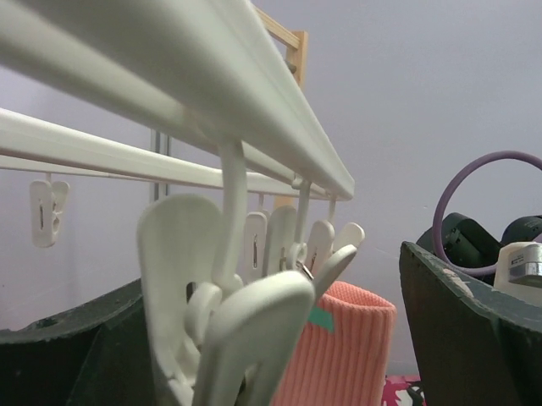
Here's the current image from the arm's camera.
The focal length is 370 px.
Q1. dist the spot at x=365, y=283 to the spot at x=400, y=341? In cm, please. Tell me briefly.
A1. Close to 14.0 centimeters.

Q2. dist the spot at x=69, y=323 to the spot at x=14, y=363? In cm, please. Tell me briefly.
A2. Close to 2.5 centimeters.

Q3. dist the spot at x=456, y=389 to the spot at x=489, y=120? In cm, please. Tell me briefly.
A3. Close to 68.3 centimeters.

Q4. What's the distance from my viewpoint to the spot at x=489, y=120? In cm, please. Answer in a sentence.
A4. It's about 63.4 centimeters away.

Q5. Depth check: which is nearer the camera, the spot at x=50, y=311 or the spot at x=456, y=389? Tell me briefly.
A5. The spot at x=456, y=389, by the look of it.

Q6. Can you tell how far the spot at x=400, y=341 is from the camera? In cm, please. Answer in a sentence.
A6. It's 72.1 centimeters away.

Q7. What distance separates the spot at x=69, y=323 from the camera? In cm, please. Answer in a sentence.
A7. The spot at x=69, y=323 sits about 7.7 centimeters away.

